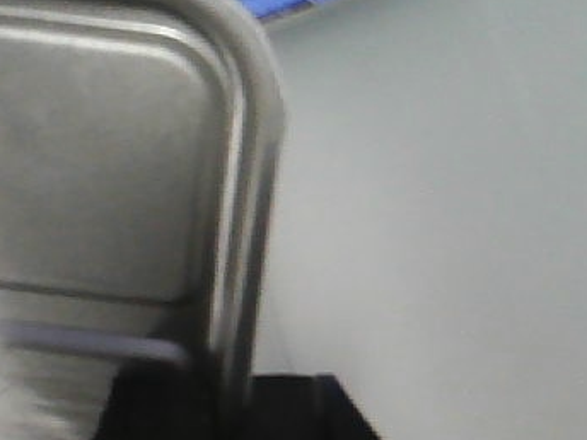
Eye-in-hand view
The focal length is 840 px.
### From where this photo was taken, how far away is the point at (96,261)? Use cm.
The point at (96,261) sits about 11.6cm away.

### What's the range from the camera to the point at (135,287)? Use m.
Its depth is about 0.117m.

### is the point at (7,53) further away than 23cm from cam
No.

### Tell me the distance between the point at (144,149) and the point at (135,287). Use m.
They're about 0.020m apart.

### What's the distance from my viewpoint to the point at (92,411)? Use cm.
12.3cm, roughly.

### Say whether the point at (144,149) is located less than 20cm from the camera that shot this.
Yes.

